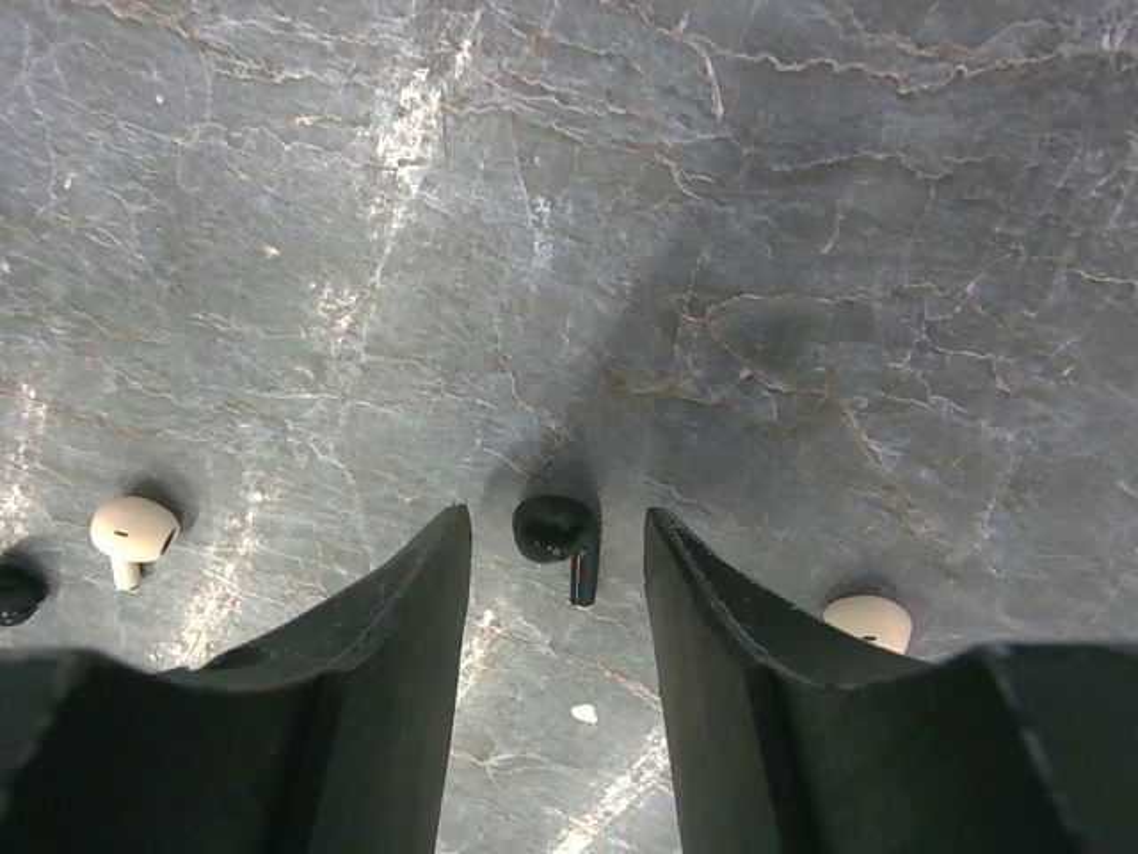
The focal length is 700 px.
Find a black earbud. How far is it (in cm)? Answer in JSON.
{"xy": [555, 525], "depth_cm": 15.0}
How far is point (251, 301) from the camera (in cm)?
14.8
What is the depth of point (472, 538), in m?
0.151
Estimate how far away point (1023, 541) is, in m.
0.147
